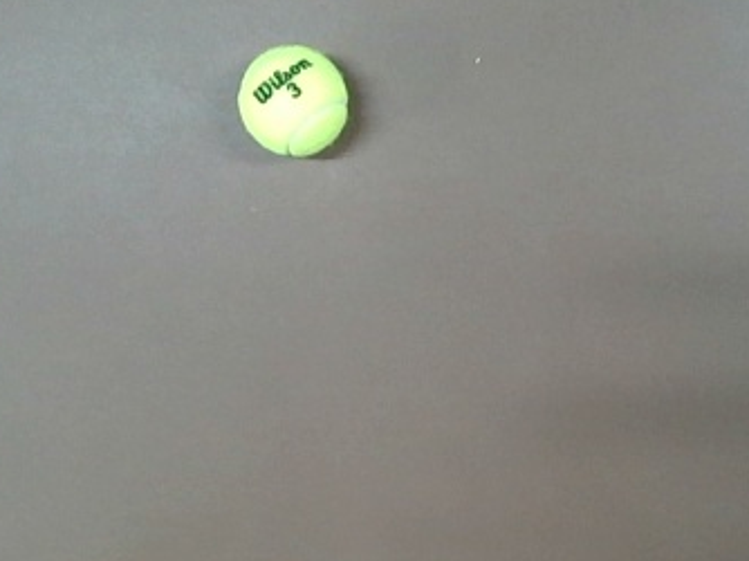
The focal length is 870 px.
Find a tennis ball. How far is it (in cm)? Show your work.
Location: (290, 90)
Endpoints: (293, 46), (293, 155)
Size in pixels = 155 - 46 = 109 px
Actual size ~ 6.7 cm
Distance = focal length * actual size / size in pixels = 870 * 6.7 / 109 = 53.5 cm
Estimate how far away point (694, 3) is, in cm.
57.2
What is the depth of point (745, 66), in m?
0.580
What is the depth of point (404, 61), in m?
0.583
